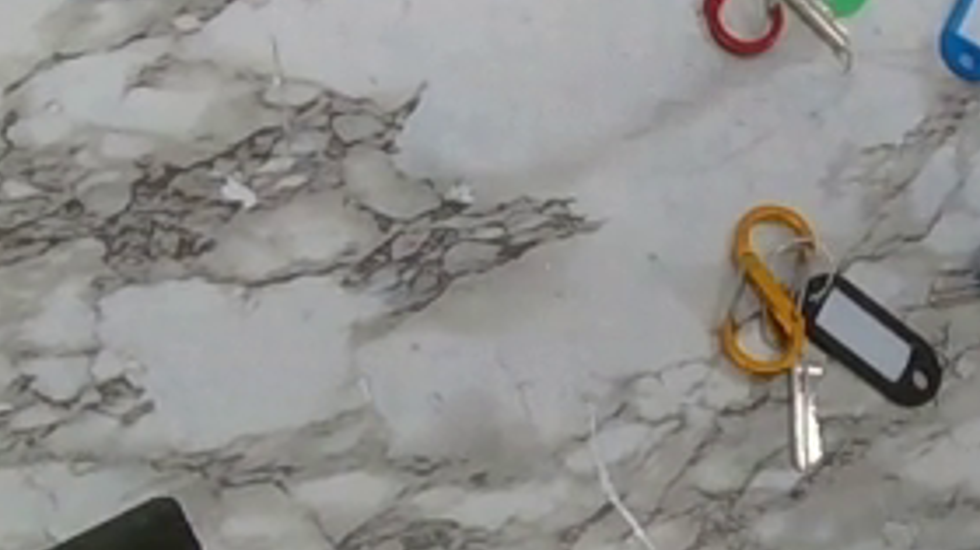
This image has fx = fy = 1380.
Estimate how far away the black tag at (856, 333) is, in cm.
39.3
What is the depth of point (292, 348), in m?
0.33
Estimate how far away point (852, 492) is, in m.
0.37
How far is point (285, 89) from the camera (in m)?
0.34
